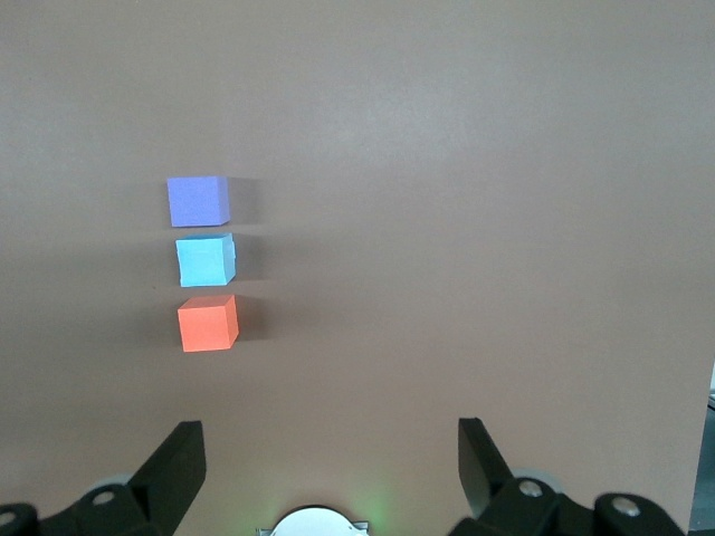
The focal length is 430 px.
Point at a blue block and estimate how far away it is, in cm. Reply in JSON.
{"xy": [197, 198], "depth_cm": 52.7}
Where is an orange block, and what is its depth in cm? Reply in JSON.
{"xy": [207, 317], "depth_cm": 56.3}
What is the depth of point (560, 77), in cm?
58.3
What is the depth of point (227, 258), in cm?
57.2
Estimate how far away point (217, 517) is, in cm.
69.6
